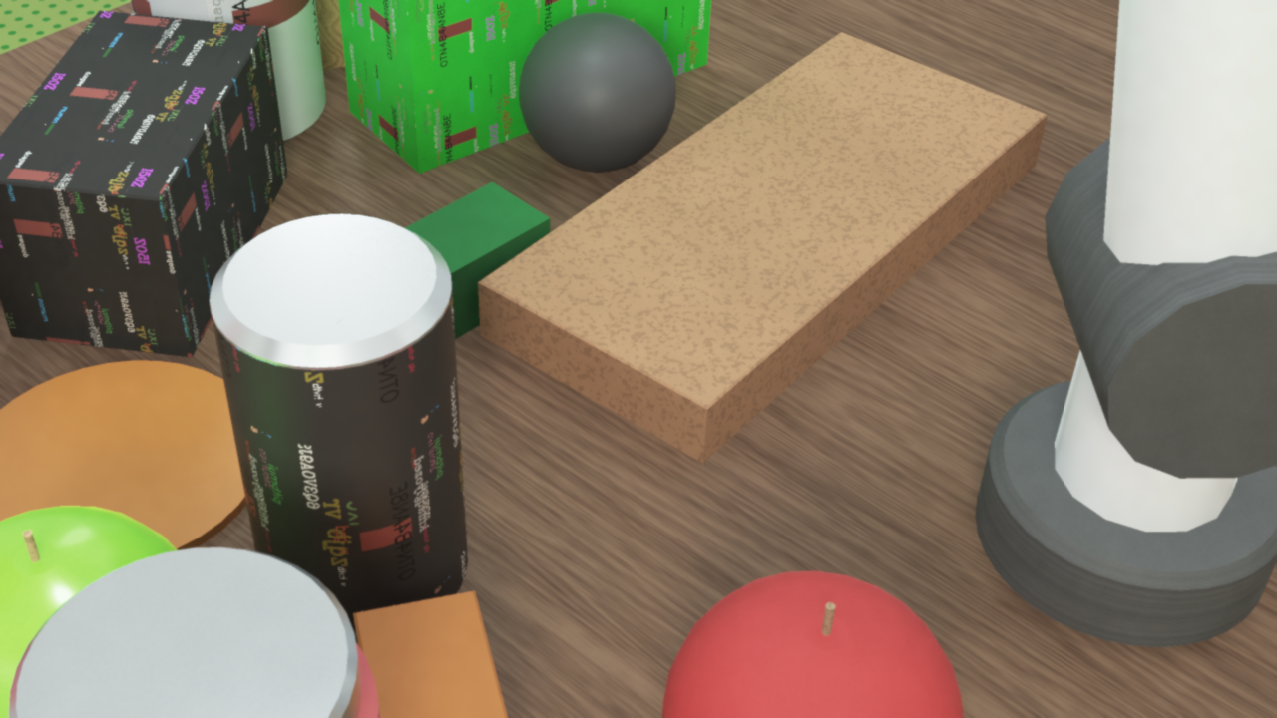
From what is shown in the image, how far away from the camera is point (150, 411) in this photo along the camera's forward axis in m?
0.574

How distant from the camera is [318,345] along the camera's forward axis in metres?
0.424

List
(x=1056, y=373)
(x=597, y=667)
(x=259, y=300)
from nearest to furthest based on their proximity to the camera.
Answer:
(x=259, y=300), (x=597, y=667), (x=1056, y=373)

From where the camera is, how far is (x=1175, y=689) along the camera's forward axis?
1.641 ft

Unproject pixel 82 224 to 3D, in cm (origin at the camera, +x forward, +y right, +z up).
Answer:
(56.6, -19.4, 4.7)

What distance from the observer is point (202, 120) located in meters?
0.591

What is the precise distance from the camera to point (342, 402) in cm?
43.2

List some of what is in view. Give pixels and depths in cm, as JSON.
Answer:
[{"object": "box", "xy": [759, 240], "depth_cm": 62.2}, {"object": "can", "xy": [347, 406], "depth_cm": 43.4}]

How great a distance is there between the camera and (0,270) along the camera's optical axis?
586mm

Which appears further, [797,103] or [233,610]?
[797,103]

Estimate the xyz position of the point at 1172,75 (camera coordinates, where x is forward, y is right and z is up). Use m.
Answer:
(0.403, 0.133, 0.071)

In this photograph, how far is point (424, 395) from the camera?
44.8cm

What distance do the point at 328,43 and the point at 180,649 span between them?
17.42 inches

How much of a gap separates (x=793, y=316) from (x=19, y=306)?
28.4 cm

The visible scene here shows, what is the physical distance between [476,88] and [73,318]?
0.638 feet

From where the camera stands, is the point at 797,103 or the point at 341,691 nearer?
the point at 341,691

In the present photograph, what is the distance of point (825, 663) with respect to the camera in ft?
1.346

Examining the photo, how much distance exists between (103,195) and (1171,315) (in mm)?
352
